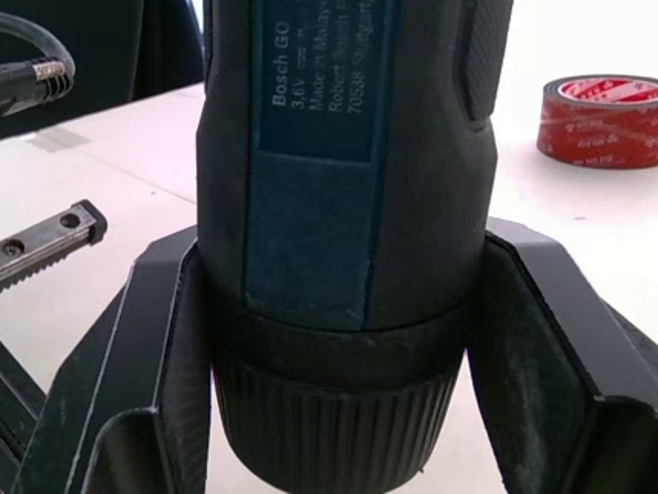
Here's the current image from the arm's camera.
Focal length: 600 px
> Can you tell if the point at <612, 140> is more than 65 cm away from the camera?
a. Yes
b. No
b. No
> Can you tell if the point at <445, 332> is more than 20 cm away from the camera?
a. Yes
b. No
b. No
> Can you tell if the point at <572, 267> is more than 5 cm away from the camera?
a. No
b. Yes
b. Yes
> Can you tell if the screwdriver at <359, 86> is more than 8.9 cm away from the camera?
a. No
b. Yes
a. No
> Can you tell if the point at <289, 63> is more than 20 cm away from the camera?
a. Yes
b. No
b. No
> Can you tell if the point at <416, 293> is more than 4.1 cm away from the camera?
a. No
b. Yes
b. Yes
